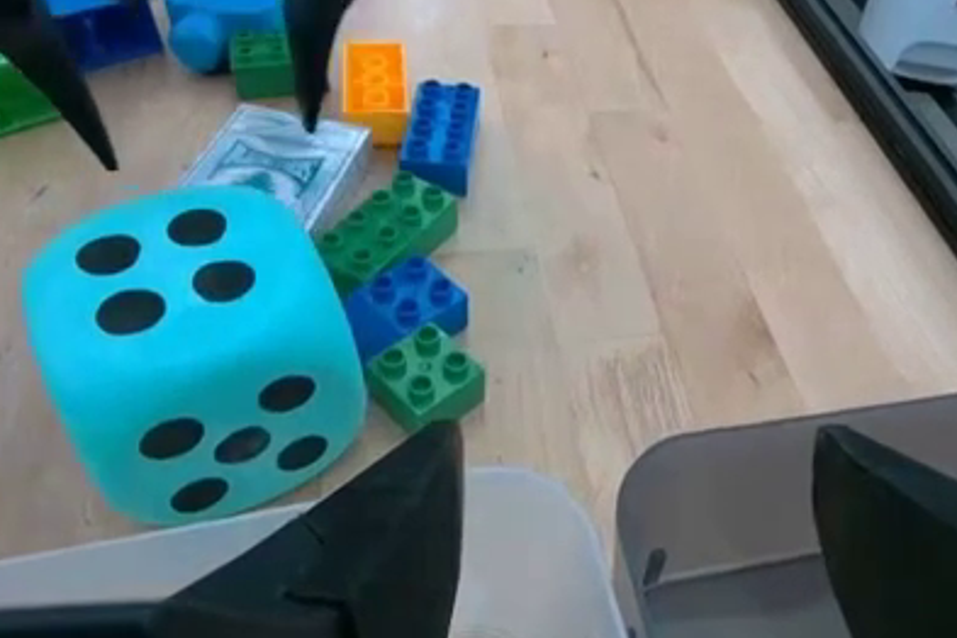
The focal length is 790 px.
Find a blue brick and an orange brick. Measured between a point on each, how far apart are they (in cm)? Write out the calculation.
Blue brick: at (439, 135), depth ≈ 37.4 cm
Orange brick: at (376, 88), depth ≈ 39.7 cm
Offset in the image plane ≈ 4.6 cm
Depth offset = 39.7 − 37.4 = 2.3 cm
Straight-line distance = √(offset in the image plane² + depth offset²) = √(4.6² + 2.3²) = 5.1 cm
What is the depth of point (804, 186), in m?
0.407
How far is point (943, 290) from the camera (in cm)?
36.6
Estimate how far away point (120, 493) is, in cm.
22.2
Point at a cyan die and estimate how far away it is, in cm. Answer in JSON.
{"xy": [186, 317], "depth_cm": 21.4}
